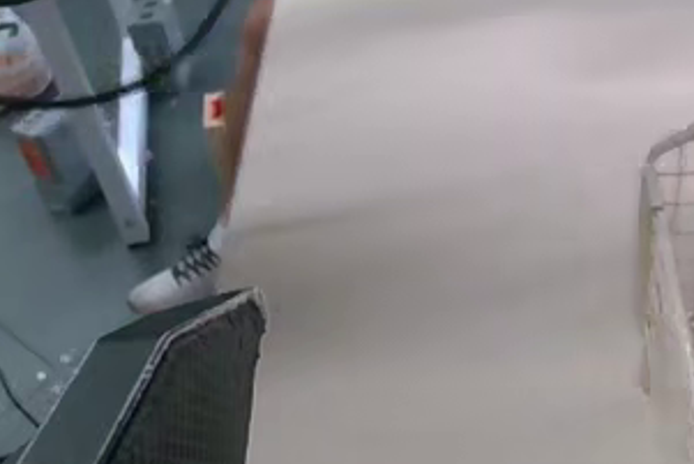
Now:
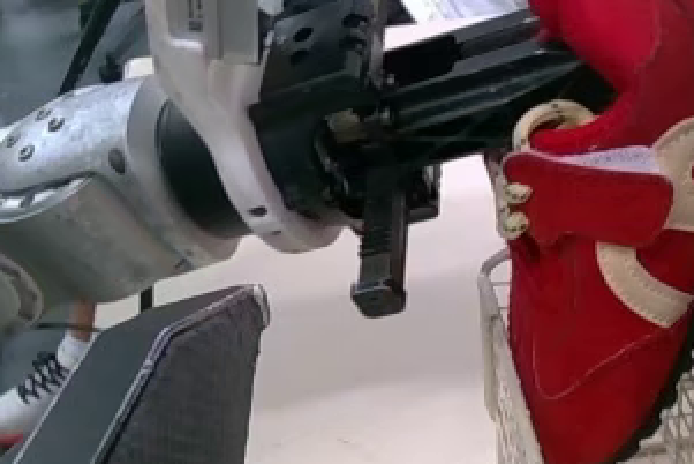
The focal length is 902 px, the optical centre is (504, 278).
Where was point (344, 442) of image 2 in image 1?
[481, 341]
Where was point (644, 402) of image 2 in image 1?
moved
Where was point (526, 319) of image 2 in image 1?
moved
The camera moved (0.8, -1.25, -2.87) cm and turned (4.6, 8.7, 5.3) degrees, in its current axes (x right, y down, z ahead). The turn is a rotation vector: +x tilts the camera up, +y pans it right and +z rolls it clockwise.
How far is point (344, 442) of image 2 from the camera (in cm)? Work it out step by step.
Match in image 1: (481, 341)
Lens distortion: small
Without the rotation = (481, 341) rotated by (-4.6, -8.7, -5.3) degrees = (351, 424)
Parallax in y = 424 - 442 = -18 px
Pixels from centre = 424 - 278 = 146 px
Depth = (focal length · move down - pixels from centre · move ahead) / parallax = (902 · (-1.25) - 146 · (-2.87)) / (-18) = (-1127.5 - (-419.02)) / (-18) = -708.48 / (-18) = 39.4 cm
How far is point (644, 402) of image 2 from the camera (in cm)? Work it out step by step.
Match in image 1: it moved, so can't triangulate
Depth by eye ≈ 23.6 cm
